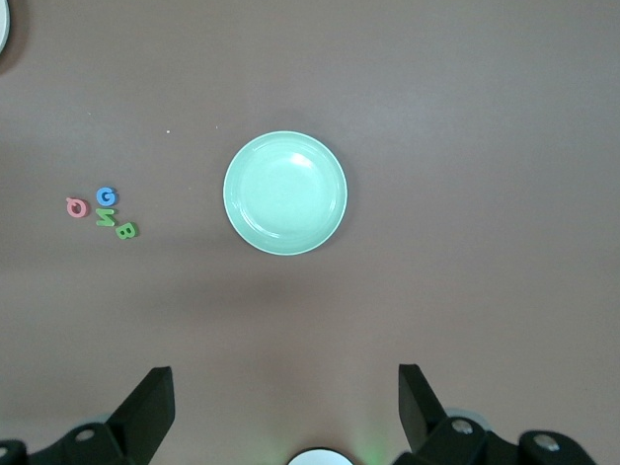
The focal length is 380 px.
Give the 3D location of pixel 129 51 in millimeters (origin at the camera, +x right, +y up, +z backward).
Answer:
(-287, 288, -606)

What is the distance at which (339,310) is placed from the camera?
666mm

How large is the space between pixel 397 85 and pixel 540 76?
0.726 ft

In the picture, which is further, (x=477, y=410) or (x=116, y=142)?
(x=477, y=410)

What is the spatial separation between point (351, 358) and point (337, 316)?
8.5 cm

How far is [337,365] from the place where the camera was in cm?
68.5

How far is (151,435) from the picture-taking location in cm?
12.8

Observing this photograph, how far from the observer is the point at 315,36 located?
59.1 centimetres

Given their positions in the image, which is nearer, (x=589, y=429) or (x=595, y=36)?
(x=595, y=36)

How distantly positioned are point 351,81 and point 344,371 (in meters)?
0.50

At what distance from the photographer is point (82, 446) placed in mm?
99

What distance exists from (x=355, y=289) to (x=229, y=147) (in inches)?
12.57

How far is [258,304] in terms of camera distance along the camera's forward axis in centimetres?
67.1

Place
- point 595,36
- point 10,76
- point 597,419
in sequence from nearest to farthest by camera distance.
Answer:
point 595,36, point 10,76, point 597,419

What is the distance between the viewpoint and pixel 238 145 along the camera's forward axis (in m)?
0.62

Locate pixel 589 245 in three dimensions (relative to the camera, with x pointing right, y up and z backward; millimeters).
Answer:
(466, -21, -629)

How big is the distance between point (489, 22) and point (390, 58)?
157mm

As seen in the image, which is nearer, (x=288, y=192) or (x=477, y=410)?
(x=288, y=192)

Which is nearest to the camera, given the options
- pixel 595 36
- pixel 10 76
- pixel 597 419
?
pixel 595 36

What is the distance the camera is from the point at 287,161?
2.043 feet

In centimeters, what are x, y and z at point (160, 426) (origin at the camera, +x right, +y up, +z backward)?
(-5.4, -6.9, -13.6)

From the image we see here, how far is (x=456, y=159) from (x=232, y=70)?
0.39m

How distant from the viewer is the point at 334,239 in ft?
2.12
